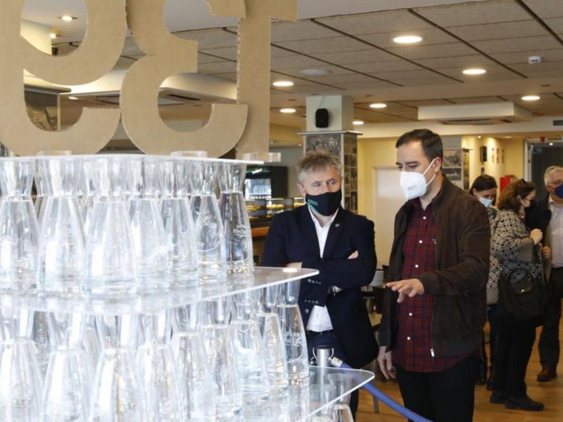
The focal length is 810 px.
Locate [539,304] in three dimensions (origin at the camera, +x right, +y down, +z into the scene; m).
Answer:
(1.80, 0.65, 5.60)

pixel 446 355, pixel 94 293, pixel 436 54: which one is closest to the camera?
pixel 94 293

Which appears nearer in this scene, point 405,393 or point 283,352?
point 283,352

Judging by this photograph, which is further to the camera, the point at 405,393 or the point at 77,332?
the point at 405,393

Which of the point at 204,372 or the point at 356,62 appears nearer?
the point at 204,372

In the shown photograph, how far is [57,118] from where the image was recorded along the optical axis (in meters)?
6.88

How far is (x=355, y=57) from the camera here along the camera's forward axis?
775 cm

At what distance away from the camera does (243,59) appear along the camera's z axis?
7.58 feet

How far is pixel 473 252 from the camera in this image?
10.8 feet

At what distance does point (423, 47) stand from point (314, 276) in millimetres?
4501

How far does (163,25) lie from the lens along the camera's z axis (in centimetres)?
217

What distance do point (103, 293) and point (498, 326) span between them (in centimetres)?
474

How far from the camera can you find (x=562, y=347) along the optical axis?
8.23 meters

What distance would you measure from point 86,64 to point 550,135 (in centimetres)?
1626

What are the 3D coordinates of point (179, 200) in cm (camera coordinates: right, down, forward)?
(-22, -2, 177)

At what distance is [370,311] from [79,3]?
12.6 feet

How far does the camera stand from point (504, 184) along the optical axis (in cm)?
1778

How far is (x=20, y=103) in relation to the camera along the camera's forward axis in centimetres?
200

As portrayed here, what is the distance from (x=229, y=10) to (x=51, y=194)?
833 mm

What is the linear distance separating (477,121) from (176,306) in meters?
12.4

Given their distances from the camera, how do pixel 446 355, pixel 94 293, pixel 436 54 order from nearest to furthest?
pixel 94 293, pixel 446 355, pixel 436 54

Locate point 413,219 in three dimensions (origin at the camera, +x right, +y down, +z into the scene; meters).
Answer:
(0.58, 0.04, 3.53)

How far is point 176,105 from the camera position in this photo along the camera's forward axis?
11.2 metres
